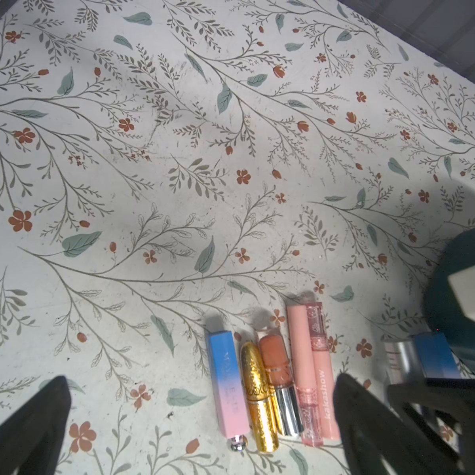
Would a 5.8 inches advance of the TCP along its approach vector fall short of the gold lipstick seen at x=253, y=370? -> Nope
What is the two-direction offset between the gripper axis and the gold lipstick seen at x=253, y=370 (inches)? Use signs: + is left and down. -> (-1.7, 3.9)
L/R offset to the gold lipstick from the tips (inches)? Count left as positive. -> -1.7
